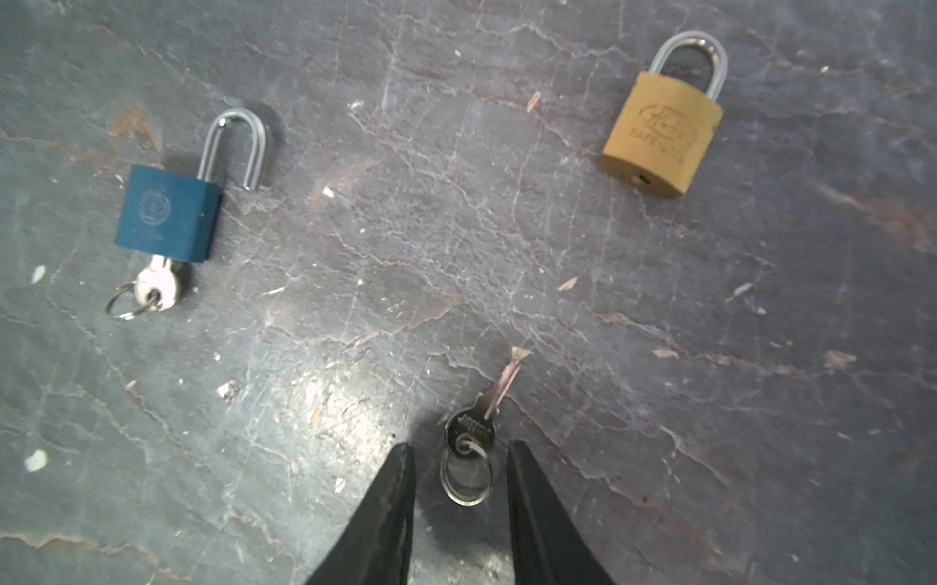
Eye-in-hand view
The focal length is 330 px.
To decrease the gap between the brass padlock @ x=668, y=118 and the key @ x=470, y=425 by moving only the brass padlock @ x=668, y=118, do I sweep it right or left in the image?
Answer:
Left.
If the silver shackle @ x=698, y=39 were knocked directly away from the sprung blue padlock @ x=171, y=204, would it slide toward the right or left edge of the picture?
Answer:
Right.
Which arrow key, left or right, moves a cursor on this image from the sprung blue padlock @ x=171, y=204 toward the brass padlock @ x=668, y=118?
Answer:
Right.
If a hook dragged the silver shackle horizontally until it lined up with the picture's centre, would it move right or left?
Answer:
Left.
